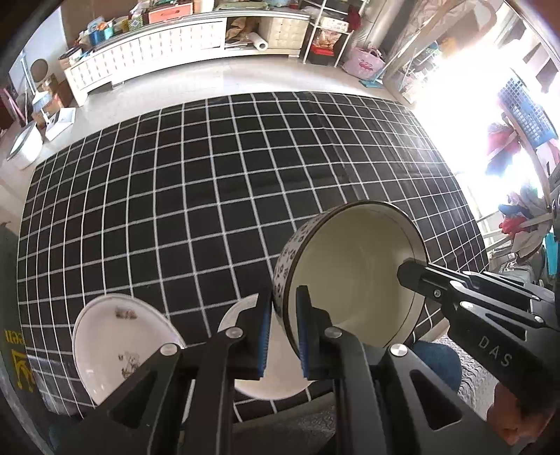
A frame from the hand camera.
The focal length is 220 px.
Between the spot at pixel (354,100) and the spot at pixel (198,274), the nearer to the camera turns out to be the spot at pixel (198,274).
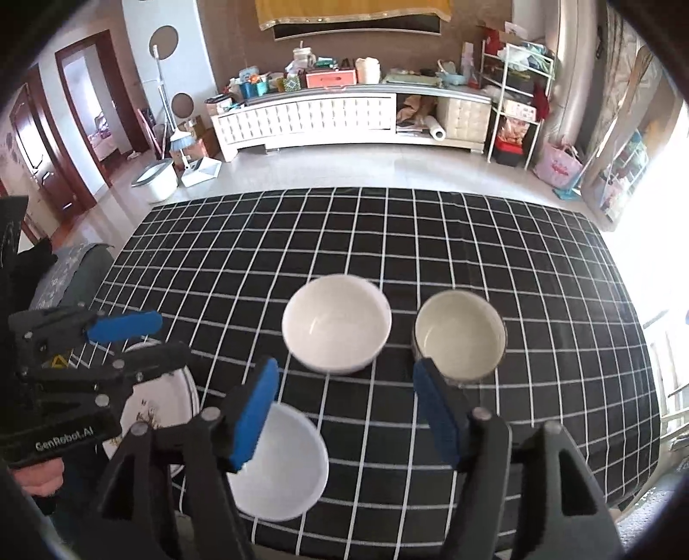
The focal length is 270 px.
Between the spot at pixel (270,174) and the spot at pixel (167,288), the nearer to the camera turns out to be the spot at pixel (167,288).
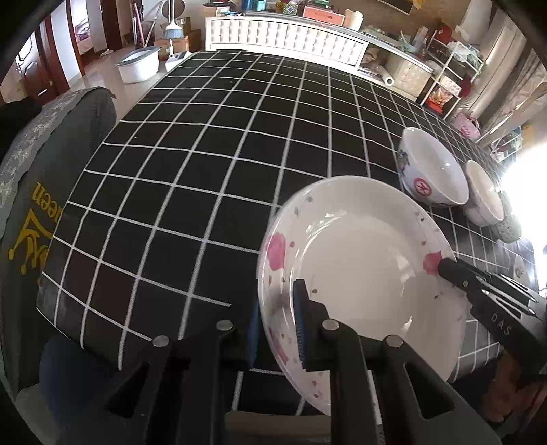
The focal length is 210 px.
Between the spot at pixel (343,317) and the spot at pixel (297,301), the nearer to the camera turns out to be the spot at pixel (297,301).
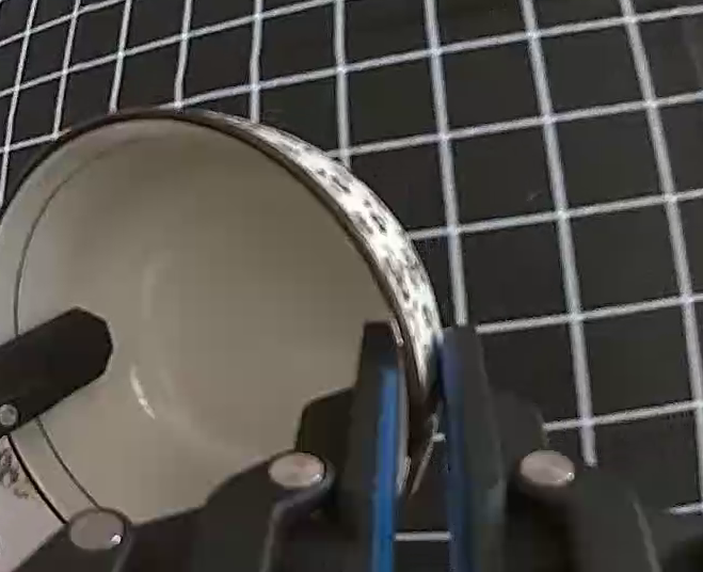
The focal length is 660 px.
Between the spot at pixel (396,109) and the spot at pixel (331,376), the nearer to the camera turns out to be the spot at pixel (331,376).
